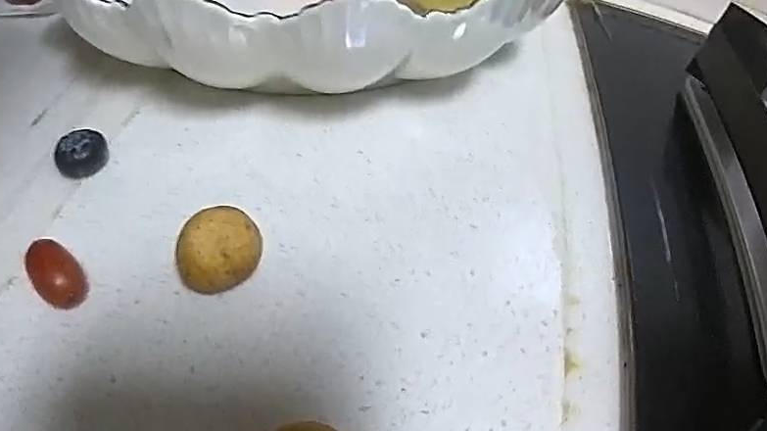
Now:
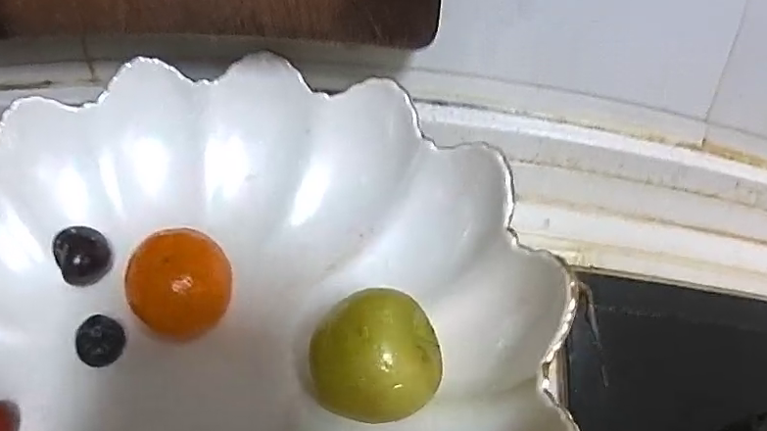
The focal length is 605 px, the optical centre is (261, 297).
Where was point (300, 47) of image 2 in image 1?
out of view
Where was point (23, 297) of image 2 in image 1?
out of view
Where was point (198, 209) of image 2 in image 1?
out of view
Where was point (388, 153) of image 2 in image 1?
out of view
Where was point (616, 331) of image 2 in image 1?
[617, 28]
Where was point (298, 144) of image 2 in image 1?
out of view
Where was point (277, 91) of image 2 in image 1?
out of view
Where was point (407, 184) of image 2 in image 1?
out of view
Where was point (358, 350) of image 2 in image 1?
out of view
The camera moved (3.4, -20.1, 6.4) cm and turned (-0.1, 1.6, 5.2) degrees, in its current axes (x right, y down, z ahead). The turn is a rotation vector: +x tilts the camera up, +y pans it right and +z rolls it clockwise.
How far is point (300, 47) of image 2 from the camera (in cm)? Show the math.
In image 1: out of view, so can't triangulate
Estimated depth: about 27.6 cm
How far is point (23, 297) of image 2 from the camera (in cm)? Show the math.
In image 1: out of view, so can't triangulate
Estimated depth: about 27.2 cm
